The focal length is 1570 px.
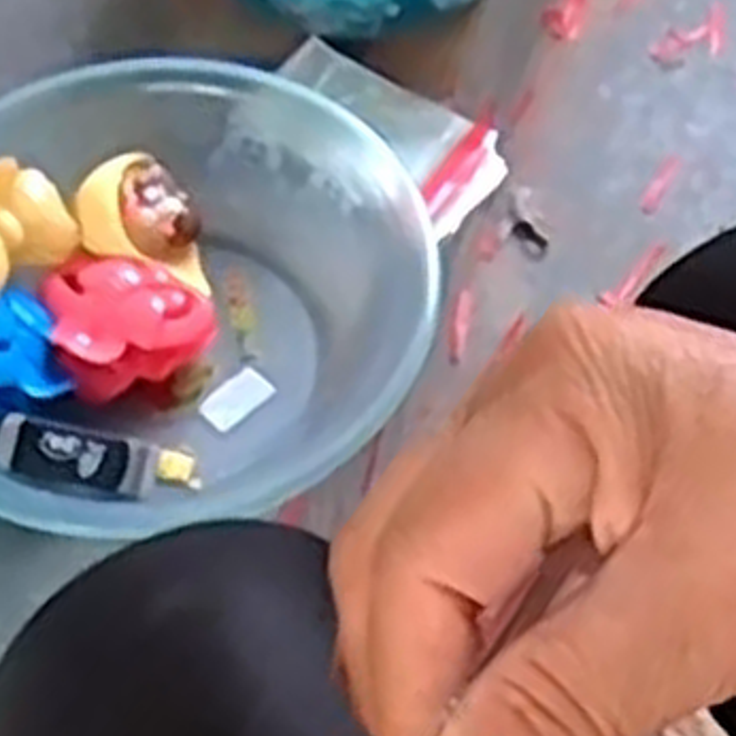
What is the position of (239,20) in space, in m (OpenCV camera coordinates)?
(-0.070, -0.191, 0.874)

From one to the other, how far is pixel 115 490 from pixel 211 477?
1.67 inches

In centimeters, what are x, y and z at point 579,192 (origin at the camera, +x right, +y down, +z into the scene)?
(14.0, -11.6, 102.9)

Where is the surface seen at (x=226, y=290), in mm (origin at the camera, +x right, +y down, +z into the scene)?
(-67, -37, 756)

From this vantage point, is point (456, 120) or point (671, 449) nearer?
point (671, 449)

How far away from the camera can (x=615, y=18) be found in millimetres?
1108

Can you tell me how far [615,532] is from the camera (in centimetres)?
23.5

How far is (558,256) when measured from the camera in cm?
99.9

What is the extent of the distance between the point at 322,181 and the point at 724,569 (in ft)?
1.775

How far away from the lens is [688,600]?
0.223 metres

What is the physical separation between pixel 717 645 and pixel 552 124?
860 millimetres

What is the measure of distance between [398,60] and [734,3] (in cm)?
40.3

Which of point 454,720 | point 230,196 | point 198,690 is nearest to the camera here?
point 454,720

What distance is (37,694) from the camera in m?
0.379

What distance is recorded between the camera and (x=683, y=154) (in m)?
1.046

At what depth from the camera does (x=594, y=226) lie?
101.3cm

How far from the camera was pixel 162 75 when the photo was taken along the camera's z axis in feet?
2.474

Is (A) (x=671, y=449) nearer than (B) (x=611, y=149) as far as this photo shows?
Yes

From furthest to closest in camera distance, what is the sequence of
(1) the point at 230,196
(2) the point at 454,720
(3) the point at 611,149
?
(3) the point at 611,149 > (1) the point at 230,196 > (2) the point at 454,720

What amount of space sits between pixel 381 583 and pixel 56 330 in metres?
0.494

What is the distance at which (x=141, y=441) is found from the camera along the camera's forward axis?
0.707 m

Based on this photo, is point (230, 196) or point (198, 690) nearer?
point (198, 690)
